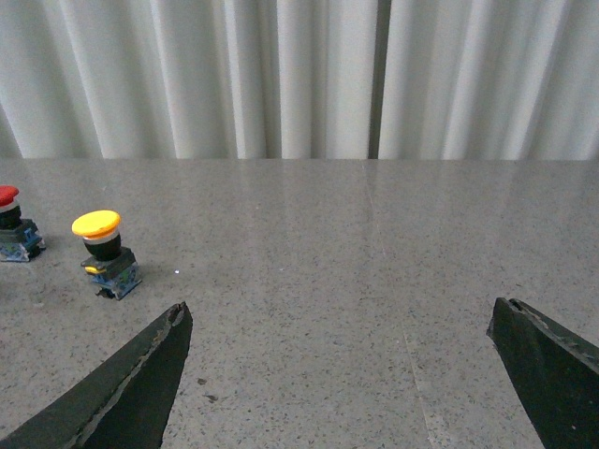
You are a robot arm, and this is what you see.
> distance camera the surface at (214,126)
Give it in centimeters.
~70.3 centimeters
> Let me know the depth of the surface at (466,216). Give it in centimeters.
~48.6 centimeters
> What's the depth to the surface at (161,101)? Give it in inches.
~26.6 inches
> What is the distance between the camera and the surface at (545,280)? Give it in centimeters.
~37.1 centimeters
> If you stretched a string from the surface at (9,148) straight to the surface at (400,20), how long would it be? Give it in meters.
~0.741 meters
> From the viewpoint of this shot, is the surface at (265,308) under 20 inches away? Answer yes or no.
yes
